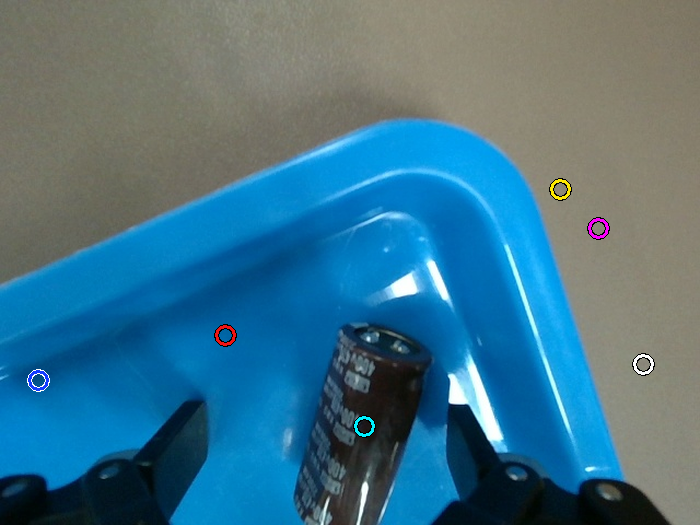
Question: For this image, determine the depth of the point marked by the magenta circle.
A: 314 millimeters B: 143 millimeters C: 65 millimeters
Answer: B

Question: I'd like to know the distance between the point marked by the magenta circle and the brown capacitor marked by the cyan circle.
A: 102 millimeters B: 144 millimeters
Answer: A

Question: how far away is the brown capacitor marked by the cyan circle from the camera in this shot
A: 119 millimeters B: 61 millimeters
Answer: A

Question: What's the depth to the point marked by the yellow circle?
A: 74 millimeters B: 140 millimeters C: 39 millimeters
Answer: B

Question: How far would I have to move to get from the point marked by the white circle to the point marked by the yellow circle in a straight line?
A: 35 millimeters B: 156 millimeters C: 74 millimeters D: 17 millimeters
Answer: C

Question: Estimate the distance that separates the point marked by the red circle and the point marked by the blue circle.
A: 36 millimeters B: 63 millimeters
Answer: B

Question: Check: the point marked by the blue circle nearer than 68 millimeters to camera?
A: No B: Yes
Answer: A

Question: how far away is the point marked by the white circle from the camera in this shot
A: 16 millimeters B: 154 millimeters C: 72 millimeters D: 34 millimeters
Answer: B

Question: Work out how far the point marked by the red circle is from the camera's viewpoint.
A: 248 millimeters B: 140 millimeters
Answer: B

